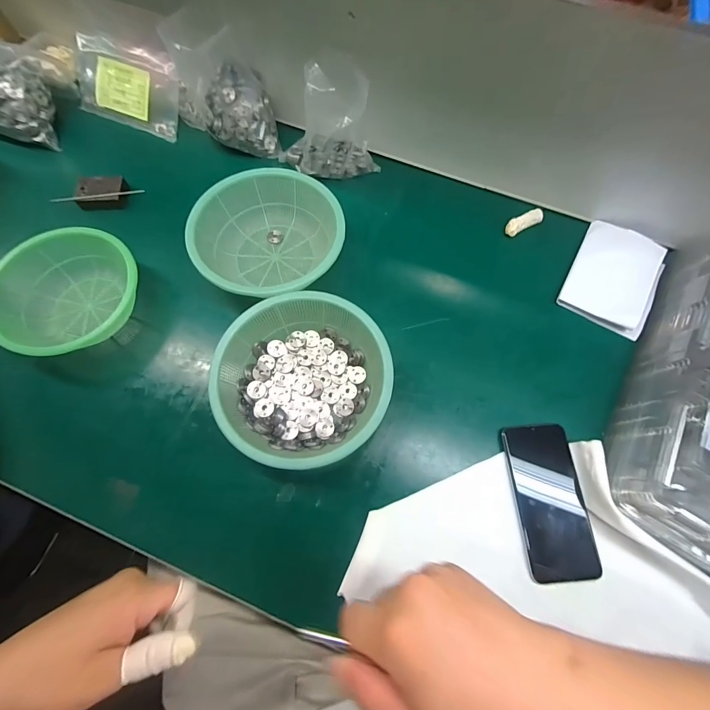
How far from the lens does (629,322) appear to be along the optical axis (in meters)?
0.437

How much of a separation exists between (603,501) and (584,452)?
0.165ft

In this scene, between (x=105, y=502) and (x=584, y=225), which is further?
(x=584, y=225)

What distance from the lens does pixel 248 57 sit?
1.570ft

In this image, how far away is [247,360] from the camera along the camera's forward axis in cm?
41.1

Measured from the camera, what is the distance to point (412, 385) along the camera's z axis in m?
0.422

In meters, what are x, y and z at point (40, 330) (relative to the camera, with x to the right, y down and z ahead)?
(-0.385, -0.030, 0.422)

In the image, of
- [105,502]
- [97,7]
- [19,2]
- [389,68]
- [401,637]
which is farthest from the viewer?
[19,2]

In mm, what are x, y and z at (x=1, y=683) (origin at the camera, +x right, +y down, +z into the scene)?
(-227, 211, 222)

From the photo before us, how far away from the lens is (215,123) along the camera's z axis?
1.633 ft

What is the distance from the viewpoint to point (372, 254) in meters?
0.497

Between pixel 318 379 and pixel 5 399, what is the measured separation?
38.8 centimetres

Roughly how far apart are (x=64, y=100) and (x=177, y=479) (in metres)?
0.632

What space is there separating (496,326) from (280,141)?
0.446m

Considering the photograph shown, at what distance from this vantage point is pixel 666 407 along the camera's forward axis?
0.361 meters

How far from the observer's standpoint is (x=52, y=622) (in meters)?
0.241

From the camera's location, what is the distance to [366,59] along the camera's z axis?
1.467 ft

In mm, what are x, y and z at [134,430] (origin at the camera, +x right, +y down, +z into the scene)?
(-262, 90, 411)

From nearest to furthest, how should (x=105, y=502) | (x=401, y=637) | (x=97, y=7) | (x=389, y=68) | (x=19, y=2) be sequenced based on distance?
(x=401, y=637)
(x=105, y=502)
(x=389, y=68)
(x=97, y=7)
(x=19, y=2)

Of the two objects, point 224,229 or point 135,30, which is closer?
point 224,229

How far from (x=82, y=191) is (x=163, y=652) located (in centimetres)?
56.9

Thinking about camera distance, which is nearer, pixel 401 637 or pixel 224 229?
pixel 401 637

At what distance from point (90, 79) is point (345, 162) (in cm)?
43.8
